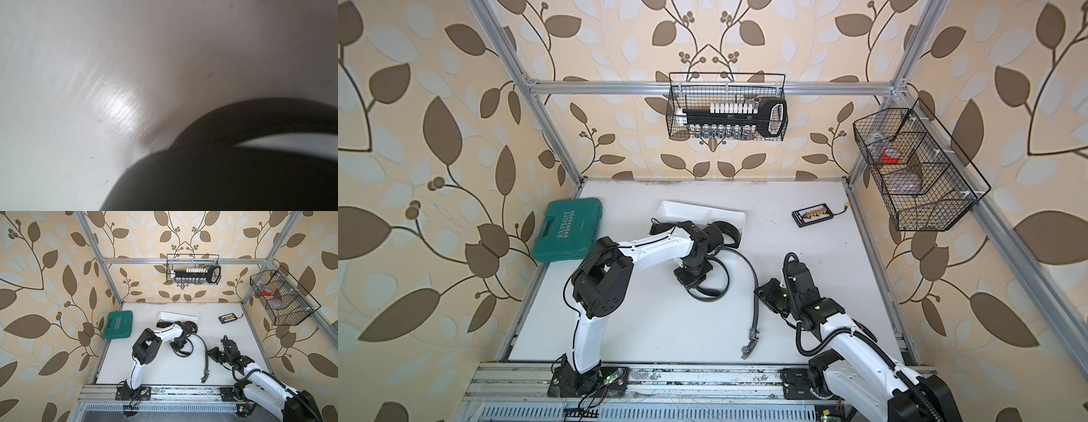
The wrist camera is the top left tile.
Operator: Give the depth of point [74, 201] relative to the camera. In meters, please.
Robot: Approximately 0.118 meters
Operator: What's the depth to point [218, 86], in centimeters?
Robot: Approximately 7.9 centimeters
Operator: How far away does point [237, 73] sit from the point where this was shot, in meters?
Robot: Approximately 0.077 meters
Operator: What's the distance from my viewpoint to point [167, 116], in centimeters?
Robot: Approximately 8.6 centimeters
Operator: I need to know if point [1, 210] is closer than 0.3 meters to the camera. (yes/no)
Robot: Yes
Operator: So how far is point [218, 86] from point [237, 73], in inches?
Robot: Approximately 0.4 inches
